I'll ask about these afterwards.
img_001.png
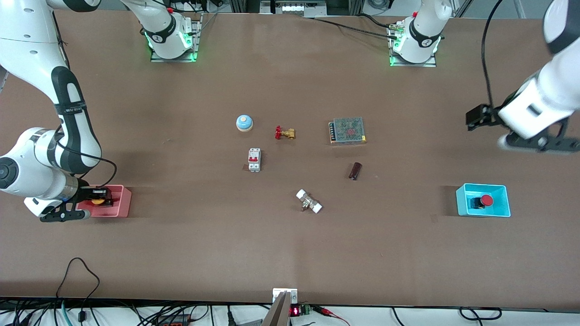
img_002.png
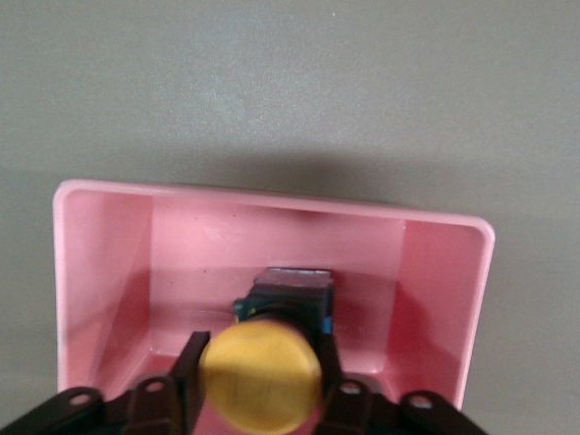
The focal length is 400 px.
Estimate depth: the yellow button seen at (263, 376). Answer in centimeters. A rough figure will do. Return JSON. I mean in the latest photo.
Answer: {"value_cm": 12}
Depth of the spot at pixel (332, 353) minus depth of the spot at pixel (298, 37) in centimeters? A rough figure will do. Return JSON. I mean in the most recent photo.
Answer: {"value_cm": -5}
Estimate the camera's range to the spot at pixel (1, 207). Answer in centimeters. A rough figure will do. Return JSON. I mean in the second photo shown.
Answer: {"value_cm": 20}
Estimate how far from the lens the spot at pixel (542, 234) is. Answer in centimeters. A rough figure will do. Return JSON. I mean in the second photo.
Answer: {"value_cm": 20}
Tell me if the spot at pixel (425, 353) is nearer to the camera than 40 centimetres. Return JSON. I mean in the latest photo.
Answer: {"value": true}
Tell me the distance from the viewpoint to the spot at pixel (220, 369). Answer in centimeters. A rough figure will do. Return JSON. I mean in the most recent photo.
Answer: {"value_cm": 12}
